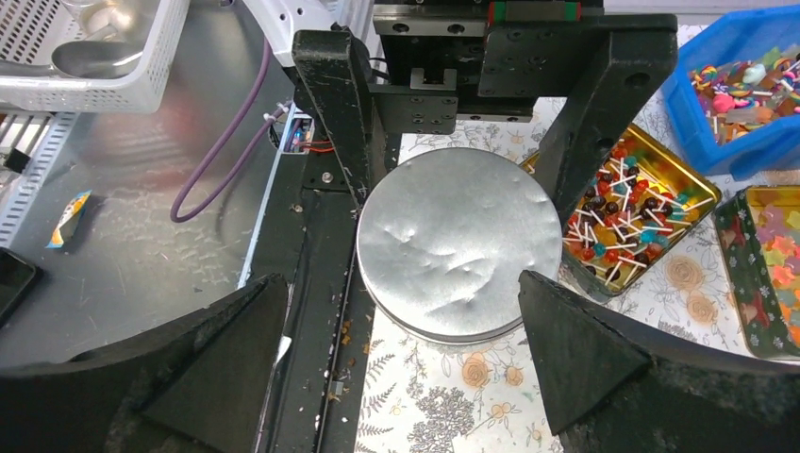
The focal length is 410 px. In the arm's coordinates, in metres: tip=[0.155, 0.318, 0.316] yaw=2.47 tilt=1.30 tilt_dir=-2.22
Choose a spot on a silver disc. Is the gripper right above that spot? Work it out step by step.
Silver disc: at (459, 226)
Where the gripper would land: (403, 287)
Offset right in the picture ≈ 0.023 m
Offset up in the picture ≈ 0.024 m
Picture right, in the arm's axes = (cos(yaw), sin(yaw)) = (cos(2.47), sin(2.47)) = (-0.783, 0.622)
Picture up, in the arm's axes = (-sin(yaw), cos(yaw)) = (-0.622, -0.783)
Move = offset right × picture right + offset up × picture up = 0.023 × (-0.783, 0.622) + 0.024 × (-0.622, -0.783) = (-0.033, -0.004) m
Target = tip + move = (0.155, 0.318) + (-0.033, -0.004) = (0.122, 0.314) m
Distance to move = √((-0.033)² + (-0.004)²) = 0.033 m
Lined up (within 0.02 m)? 0.033 ≥ 0.02, so no
